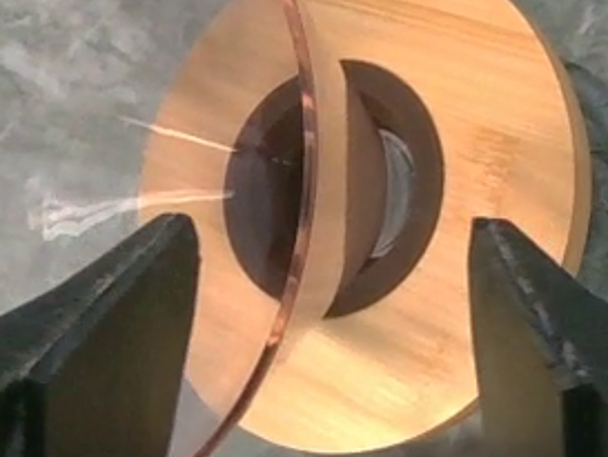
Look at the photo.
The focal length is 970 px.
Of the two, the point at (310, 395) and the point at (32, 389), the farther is the point at (310, 395).
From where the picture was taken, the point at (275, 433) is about 227 mm away.
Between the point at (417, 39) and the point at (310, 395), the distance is 84 mm.
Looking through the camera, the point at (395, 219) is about 220 mm away.
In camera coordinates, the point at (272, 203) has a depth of 223 mm.
